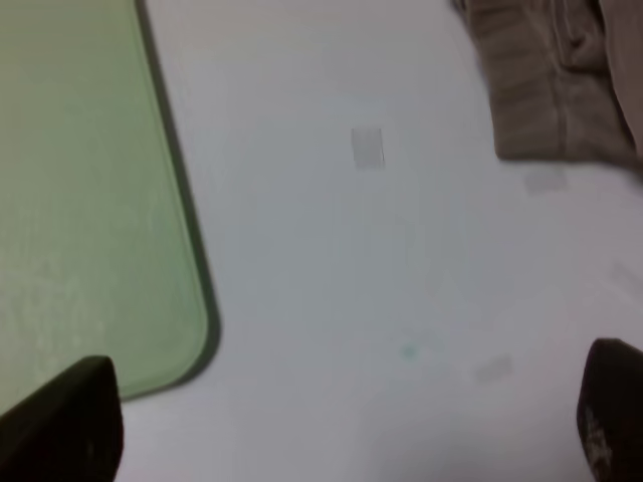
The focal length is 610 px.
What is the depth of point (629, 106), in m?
0.370
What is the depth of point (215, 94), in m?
0.404
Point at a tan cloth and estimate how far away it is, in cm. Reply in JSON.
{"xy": [555, 110], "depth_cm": 38.0}
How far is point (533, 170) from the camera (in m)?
0.407
